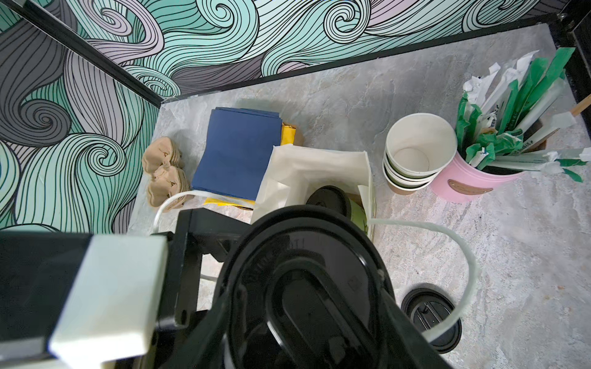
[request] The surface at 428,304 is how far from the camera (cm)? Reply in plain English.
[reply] The distance from the camera to the surface at 428,304 is 35.2cm.
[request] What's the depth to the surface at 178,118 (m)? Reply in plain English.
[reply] From the viewpoint of this photo, the surface at 178,118 is 0.727m away.
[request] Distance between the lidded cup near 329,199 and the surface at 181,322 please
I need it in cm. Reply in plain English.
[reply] The lidded cup near 329,199 and the surface at 181,322 are 24.0cm apart.
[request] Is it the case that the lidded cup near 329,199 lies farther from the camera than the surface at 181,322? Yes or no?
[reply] yes
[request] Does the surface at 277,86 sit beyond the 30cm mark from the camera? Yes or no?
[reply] yes
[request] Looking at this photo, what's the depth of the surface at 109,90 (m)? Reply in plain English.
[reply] The z-distance from the camera to the surface at 109,90 is 0.666m.
